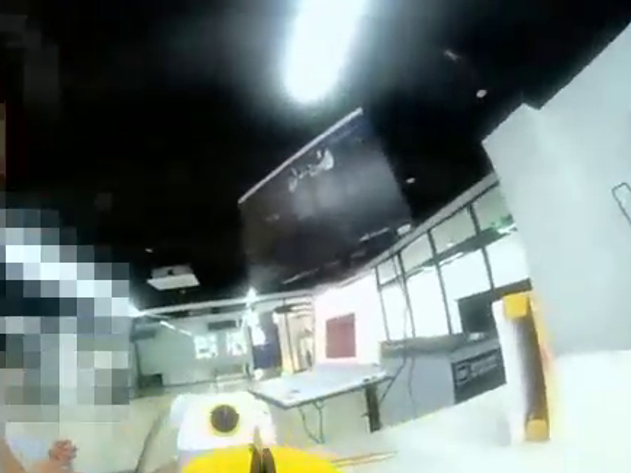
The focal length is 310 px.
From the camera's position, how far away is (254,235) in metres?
1.069

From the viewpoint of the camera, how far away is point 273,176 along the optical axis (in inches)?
39.80

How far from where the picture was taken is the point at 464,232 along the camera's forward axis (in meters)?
3.745

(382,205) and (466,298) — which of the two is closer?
(382,205)

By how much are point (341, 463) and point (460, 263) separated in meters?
3.850

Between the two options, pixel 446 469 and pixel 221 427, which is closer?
pixel 221 427

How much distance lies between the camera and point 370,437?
0.553 metres

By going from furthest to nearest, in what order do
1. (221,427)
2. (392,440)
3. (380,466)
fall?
(392,440)
(380,466)
(221,427)

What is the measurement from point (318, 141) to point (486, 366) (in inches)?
88.57

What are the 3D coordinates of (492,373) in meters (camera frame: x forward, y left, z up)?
(2.067, -1.540, -1.026)

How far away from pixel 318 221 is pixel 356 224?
13.0 cm

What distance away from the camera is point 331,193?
0.827m

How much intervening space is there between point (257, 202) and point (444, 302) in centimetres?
371.5

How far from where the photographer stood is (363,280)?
31.37 inches

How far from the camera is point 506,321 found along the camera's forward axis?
414mm

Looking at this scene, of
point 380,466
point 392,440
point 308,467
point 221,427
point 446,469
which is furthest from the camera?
point 392,440

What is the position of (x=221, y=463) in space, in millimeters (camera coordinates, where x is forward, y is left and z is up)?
(77, 29, -75)

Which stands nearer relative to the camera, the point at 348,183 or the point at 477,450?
the point at 477,450

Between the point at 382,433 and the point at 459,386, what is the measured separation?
182.5 cm

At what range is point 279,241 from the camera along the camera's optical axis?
3.193 ft

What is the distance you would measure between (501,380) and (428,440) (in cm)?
226.1

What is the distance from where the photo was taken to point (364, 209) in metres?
0.748

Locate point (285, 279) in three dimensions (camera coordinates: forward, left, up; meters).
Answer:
(0.935, 0.094, -0.132)
